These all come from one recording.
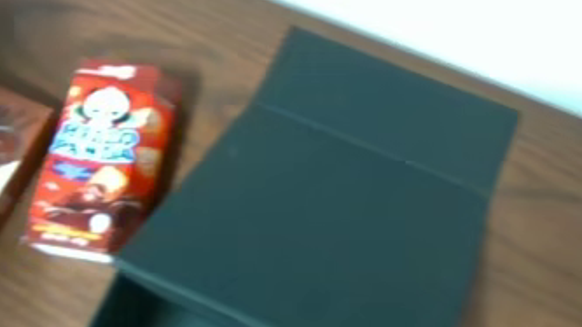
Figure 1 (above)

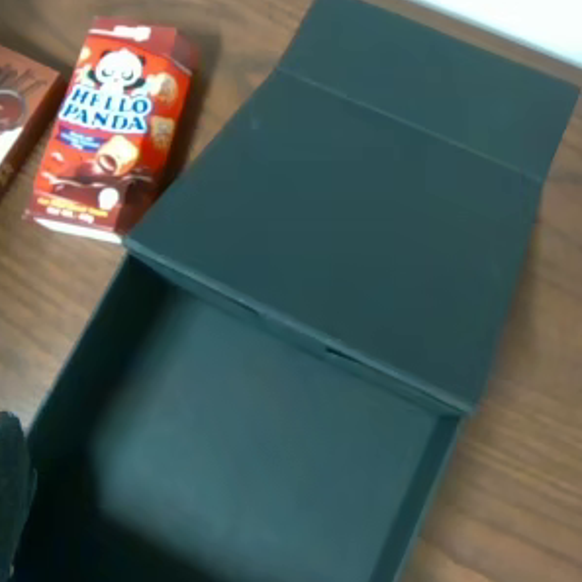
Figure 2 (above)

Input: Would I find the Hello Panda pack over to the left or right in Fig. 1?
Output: Left
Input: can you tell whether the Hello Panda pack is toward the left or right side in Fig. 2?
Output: Left
